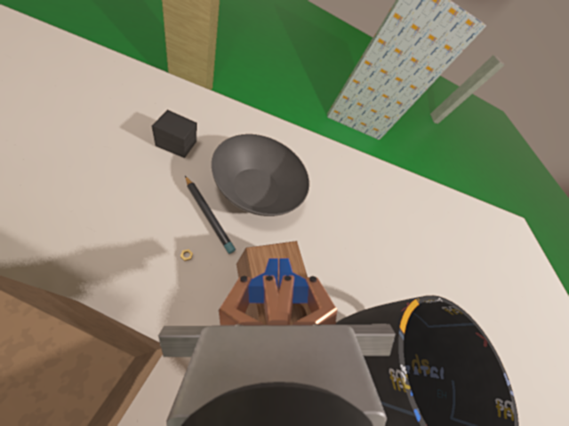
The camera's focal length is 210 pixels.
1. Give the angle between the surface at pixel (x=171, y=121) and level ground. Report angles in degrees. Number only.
0
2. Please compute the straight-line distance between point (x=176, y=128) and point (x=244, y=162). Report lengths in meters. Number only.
0.08
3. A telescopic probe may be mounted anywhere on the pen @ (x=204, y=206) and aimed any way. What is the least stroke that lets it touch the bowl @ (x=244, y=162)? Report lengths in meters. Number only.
0.02
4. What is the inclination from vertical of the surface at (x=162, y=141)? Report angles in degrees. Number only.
0
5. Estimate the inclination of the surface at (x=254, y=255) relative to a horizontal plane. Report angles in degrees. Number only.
0
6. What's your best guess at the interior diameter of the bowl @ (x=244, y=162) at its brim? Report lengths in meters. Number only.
0.11
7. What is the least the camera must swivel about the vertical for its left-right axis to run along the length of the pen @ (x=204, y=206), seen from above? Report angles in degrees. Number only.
53
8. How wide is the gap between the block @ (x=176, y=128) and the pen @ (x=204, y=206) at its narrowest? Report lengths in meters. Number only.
0.03
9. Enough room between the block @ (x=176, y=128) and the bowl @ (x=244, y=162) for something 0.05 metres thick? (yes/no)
No.
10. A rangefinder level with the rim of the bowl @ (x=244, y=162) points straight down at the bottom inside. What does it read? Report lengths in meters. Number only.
0.03
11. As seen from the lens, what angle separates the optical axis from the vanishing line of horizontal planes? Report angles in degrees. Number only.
54
